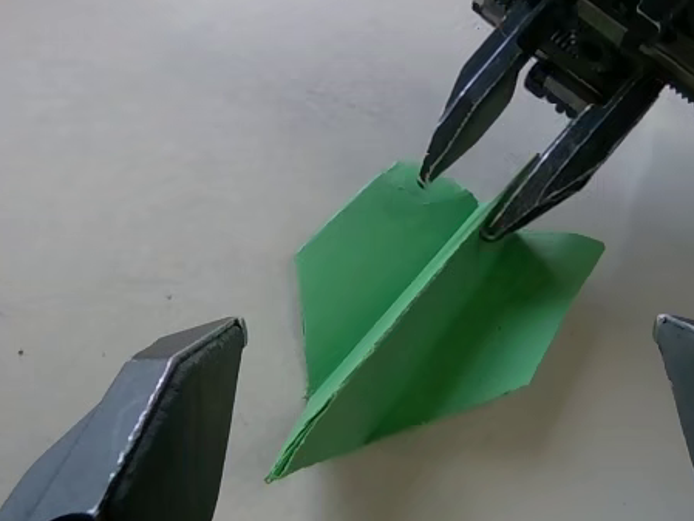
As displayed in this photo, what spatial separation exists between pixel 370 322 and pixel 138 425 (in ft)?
0.445

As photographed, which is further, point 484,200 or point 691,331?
point 484,200

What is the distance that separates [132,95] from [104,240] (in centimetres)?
7.6

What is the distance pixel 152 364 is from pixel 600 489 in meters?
0.150

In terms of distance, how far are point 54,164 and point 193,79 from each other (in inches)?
2.77

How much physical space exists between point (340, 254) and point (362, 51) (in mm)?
127

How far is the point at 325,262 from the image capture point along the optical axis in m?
0.214

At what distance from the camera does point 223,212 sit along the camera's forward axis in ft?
0.731

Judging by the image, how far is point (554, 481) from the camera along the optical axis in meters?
0.173

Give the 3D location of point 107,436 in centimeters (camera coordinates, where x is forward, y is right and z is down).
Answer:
(6.7, -2.6, 1.9)

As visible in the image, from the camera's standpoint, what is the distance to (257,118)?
0.257m

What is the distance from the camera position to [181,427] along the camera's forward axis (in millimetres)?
75

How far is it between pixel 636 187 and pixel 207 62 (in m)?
0.196

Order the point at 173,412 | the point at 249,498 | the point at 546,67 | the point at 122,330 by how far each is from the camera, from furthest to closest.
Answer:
the point at 546,67, the point at 122,330, the point at 249,498, the point at 173,412

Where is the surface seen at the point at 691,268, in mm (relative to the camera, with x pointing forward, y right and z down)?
(236, 141, 3)

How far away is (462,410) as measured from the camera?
0.602 ft

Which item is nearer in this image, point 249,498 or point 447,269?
point 249,498

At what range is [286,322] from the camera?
0.197 m

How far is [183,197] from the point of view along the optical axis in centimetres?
22.5

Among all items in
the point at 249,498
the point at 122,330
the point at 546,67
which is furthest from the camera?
the point at 546,67

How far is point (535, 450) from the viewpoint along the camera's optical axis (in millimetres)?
179

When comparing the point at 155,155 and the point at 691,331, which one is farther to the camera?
the point at 155,155

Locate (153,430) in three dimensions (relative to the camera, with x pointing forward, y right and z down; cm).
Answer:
(6.8, -2.1, 1.9)
